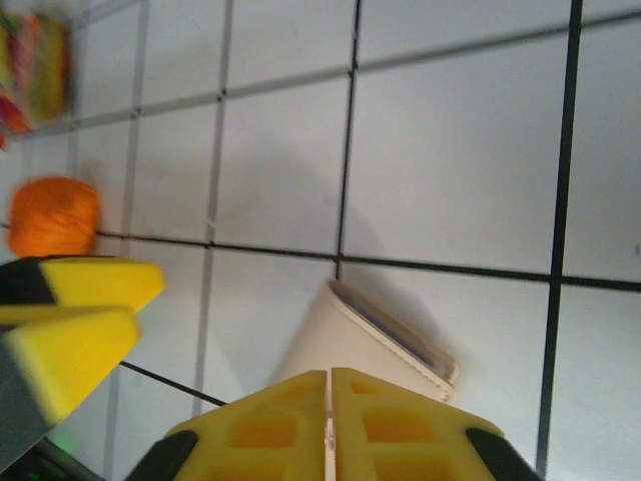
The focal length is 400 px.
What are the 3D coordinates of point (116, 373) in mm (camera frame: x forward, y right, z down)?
(316, -164, 103)

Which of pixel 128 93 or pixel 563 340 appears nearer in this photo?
pixel 563 340

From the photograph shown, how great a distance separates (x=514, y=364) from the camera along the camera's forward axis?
0.528 ft

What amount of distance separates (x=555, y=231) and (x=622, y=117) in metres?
0.047

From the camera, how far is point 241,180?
0.819ft

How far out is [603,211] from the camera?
147 millimetres

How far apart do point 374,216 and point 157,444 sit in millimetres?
153

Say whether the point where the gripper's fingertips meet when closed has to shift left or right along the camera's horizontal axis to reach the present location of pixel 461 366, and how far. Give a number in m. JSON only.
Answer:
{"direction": "right", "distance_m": 0.060}

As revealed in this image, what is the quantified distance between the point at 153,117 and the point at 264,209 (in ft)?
0.455

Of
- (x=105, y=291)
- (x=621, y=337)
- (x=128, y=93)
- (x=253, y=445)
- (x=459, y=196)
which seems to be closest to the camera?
(x=253, y=445)

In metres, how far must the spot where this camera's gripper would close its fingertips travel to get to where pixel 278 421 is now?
0.025

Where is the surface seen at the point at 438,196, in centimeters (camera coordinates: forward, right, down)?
(18.1, 5.4, -2.2)

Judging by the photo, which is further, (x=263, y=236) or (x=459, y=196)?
(x=263, y=236)

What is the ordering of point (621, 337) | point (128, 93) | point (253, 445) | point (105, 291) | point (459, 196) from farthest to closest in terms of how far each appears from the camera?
point (128, 93) → point (105, 291) → point (459, 196) → point (621, 337) → point (253, 445)

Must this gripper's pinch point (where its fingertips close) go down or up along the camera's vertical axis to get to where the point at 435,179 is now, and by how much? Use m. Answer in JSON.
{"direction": "up", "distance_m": 0.064}

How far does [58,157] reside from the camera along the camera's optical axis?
386 mm

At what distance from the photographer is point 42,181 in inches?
12.15

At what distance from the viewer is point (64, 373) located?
5.09 inches

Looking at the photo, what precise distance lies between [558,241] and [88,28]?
1.395 ft

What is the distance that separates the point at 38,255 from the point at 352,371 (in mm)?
319

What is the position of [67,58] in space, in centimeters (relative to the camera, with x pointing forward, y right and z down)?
(37.2, -24.0, -17.7)

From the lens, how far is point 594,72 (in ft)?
0.494

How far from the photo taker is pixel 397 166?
0.193 m

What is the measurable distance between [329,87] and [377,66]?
29mm

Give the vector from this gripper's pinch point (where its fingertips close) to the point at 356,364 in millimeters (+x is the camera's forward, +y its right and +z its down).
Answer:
(86, 14, 20)

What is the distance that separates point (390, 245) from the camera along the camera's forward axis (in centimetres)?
19.3

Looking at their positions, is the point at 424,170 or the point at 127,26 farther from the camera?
the point at 127,26
